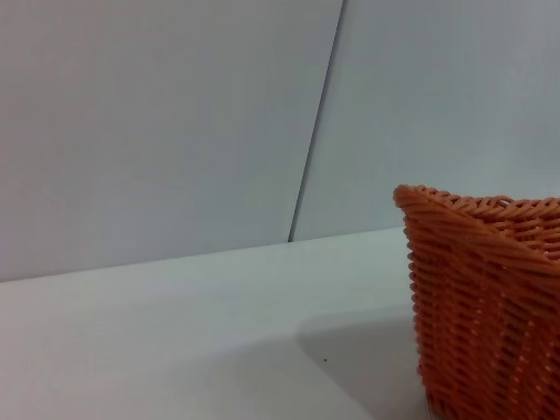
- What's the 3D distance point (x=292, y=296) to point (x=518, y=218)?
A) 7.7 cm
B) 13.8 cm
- B)
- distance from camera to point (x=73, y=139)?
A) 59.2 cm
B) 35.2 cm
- B)
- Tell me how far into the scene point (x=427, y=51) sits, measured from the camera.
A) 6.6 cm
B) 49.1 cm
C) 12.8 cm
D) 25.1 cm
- B)
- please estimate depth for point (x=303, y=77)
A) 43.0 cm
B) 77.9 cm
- A)
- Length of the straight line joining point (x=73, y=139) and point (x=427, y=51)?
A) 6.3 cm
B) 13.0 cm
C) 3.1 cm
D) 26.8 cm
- D)
